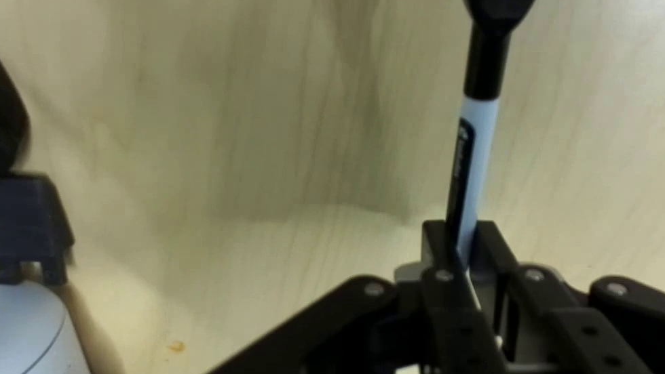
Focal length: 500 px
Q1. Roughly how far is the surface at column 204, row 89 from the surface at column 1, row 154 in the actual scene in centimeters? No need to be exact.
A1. 8 centimeters.

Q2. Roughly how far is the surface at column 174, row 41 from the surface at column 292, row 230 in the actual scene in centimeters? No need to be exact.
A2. 9 centimeters.

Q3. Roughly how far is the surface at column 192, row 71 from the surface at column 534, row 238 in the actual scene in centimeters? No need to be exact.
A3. 15 centimeters.

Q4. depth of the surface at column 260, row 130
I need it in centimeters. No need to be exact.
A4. 20 centimeters.

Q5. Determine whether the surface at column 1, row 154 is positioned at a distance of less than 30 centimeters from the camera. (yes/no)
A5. Yes.

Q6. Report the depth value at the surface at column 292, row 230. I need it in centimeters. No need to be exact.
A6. 22 centimeters.

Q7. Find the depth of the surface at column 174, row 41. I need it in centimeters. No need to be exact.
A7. 19 centimeters.

